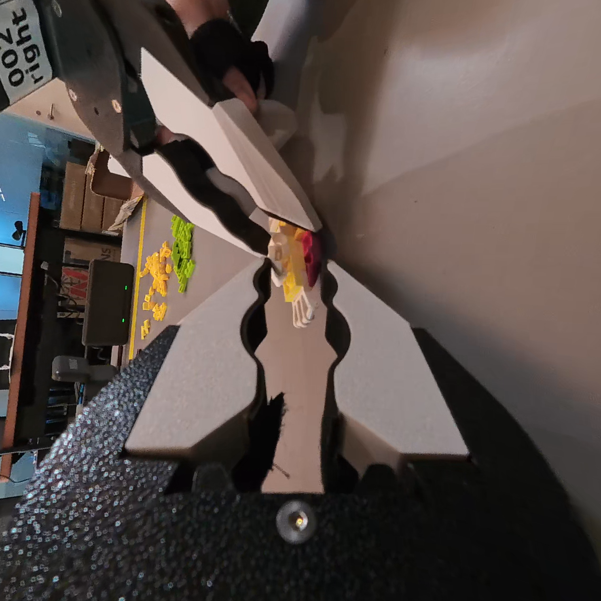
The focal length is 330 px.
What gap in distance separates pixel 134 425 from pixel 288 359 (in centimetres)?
11.4

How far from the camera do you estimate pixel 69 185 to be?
3.34 m

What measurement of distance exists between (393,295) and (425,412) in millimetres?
63

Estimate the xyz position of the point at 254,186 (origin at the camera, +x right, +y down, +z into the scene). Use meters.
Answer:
(-0.020, -0.049, 0.138)

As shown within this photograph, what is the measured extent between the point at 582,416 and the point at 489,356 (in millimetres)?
25

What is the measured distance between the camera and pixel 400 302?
0.413 feet

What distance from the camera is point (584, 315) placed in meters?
0.08

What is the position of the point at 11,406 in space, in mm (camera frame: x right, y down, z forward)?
(-1175, 429, 1305)

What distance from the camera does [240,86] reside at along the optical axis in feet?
0.48

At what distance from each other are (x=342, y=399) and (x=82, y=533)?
5.1 cm

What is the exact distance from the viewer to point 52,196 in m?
3.37

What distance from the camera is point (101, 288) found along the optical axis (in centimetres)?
48.1

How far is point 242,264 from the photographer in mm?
229

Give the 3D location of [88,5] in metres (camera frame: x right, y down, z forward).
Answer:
(-0.086, -0.121, 0.129)

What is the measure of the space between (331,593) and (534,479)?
0.04m

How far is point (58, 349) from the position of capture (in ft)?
6.95

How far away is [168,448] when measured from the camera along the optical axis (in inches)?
2.49
